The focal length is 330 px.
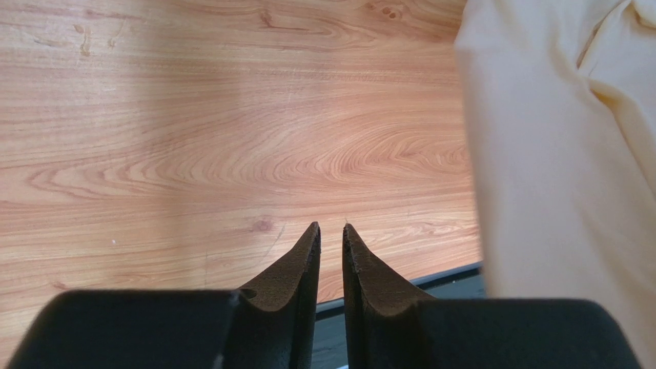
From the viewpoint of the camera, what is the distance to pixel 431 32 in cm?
21.4

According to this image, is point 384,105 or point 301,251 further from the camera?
point 384,105

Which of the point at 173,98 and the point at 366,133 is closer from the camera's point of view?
the point at 173,98

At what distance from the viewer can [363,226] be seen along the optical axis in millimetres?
299

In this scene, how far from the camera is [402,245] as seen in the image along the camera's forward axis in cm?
34.1

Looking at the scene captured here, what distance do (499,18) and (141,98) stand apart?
23.3 cm

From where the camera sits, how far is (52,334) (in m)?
0.031

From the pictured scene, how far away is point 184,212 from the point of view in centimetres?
21.7

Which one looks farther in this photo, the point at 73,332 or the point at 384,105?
the point at 384,105

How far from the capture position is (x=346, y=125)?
9.00 inches

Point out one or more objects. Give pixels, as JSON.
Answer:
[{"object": "cream cloth", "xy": [554, 154]}]

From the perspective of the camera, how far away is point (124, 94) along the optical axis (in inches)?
6.45

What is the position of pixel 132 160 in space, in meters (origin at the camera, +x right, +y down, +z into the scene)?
(-0.111, -0.015, 0.184)

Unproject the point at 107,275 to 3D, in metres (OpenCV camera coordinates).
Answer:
(-0.150, 0.059, 0.220)

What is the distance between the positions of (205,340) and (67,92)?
0.177 meters

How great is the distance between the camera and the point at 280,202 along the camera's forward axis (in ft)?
0.803

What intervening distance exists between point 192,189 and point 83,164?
0.058 meters

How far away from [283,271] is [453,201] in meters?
0.279
